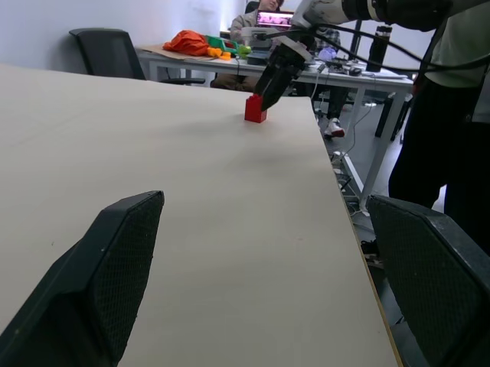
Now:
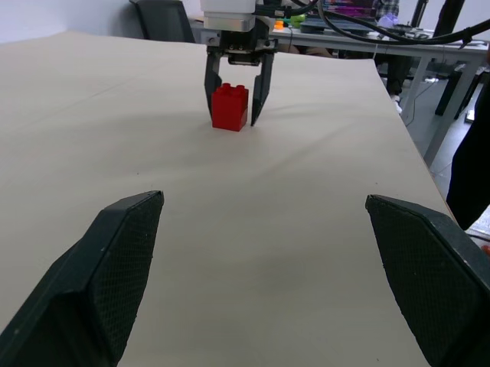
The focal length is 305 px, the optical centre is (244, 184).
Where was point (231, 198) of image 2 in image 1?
[160, 261]
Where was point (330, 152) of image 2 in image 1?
[263, 200]
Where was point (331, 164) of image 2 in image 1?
[264, 214]
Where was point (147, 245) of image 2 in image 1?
on the gripper
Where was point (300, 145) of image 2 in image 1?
[235, 194]
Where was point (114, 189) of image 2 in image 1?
[32, 260]
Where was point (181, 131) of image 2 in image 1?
[114, 183]
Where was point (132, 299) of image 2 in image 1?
on the gripper
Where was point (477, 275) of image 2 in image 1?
on the gripper
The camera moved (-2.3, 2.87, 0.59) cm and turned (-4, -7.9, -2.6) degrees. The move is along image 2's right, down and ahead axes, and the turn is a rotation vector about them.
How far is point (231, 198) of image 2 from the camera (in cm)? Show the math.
In image 1: (160, 261)
Lens distortion: small
Without the rotation = (160, 261) rotated by (4, 7.9, 2.6) degrees = (202, 234)
Parallax in y = 234 − 198 = 36 px
Pixels from centre = 234 − 184 = 50 px
Depth = (focal length × move down − pixels from centre × move ahead) ÷ parallax = (305 × 2.87 − 50 × 0.59) ÷ 36 = (875.35 − 29.5) ÷ 36 = 845.85 ÷ 36 = 23.5 cm
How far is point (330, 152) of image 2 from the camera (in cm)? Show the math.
In image 1: (263, 200)
Lens distortion: small
Without the rotation = (263, 200) rotated by (4, 7.9, 2.6) degrees = (306, 181)
Parallax in y = 181 − 152 = 29 px
Pixels from centre = 181 − 184 = -3 px
Depth = (focal length × move down − pixels from centre × move ahead) ÷ parallax = (305 × 2.87 − (-3) × 0.59) ÷ 29 = (875.35 − (-1.77)) ÷ 29 = 877.12 ÷ 29 = 30.2 cm
